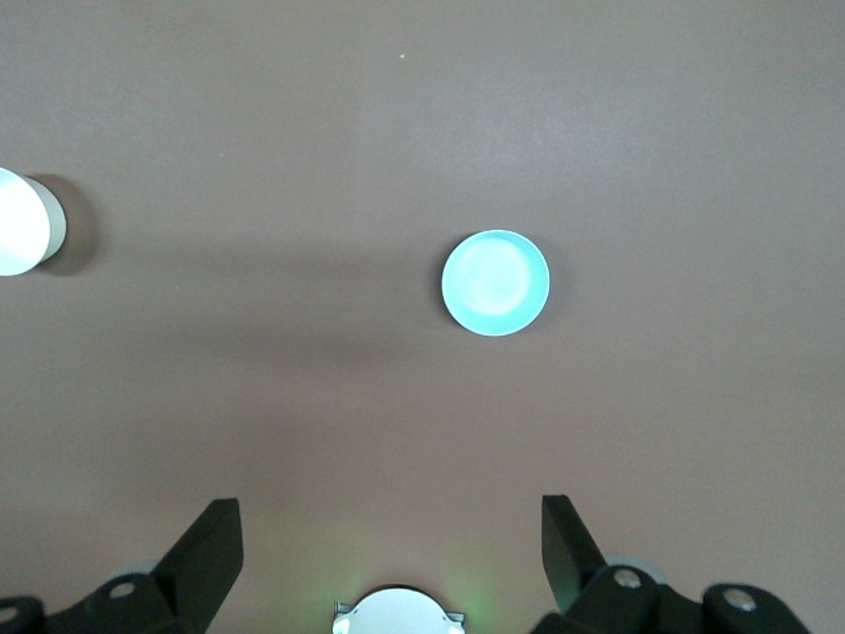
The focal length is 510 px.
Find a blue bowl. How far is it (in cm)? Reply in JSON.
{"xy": [497, 270], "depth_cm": 60.0}
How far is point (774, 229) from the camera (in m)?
0.58
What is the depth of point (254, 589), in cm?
72.8
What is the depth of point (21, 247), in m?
0.56
